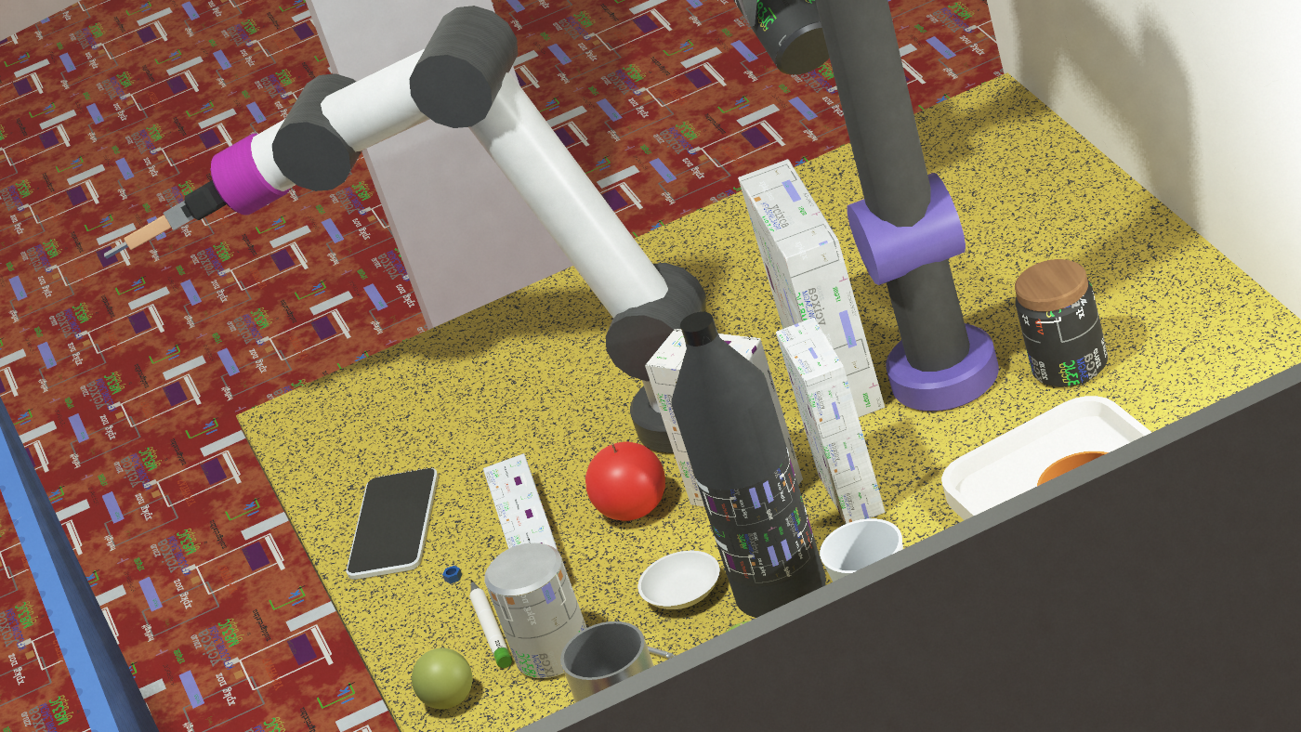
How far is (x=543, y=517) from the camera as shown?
3.072 m

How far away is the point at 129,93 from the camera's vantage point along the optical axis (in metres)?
5.609

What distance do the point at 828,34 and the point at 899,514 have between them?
0.464 meters

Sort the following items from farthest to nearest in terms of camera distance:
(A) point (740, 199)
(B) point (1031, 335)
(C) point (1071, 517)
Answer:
(A) point (740, 199)
(B) point (1031, 335)
(C) point (1071, 517)

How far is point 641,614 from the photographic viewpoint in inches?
116.75

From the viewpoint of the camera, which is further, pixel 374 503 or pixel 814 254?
pixel 374 503

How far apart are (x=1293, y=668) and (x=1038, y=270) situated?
2.462ft

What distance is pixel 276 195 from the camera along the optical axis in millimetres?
3152

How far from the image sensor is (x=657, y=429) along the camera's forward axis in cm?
314.7

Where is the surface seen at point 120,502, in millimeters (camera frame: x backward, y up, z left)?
(-4541, -197, 767)

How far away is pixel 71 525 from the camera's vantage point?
4.526m

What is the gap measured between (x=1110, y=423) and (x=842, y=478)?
0.884ft

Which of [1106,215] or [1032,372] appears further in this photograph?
[1106,215]

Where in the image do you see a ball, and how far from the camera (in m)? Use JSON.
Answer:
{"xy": [441, 678], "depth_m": 2.892}

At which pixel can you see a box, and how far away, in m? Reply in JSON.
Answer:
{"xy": [830, 421], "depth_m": 2.923}

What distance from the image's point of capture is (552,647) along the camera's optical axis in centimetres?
290.0

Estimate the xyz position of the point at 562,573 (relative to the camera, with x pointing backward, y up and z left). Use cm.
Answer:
(-288.5, -19.1, 8.1)

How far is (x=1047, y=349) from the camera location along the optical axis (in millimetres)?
3048

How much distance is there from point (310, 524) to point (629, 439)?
1.119 ft
